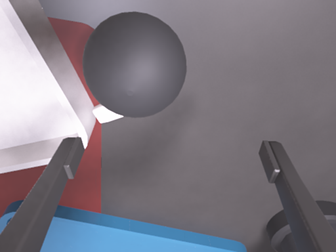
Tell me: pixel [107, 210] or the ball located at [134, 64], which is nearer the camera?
ball located at [134, 64]
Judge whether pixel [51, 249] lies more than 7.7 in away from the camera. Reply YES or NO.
YES
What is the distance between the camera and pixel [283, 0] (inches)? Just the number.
6
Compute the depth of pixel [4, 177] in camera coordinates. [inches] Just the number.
9
